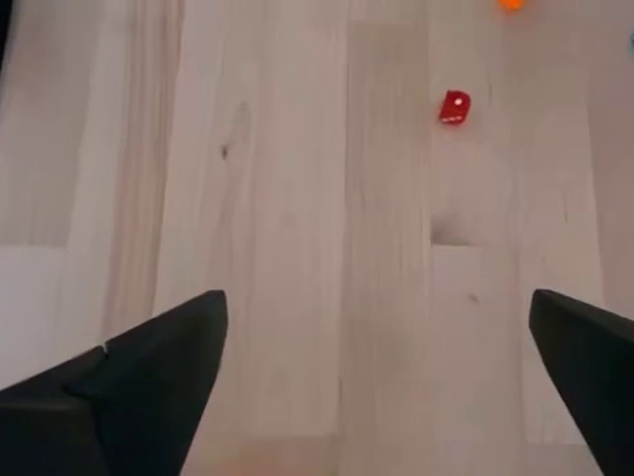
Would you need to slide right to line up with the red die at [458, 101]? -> yes
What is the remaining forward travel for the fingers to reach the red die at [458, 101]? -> 0.150 m
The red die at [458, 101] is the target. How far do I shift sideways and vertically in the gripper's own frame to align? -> right by 0.052 m, up by 0.044 m
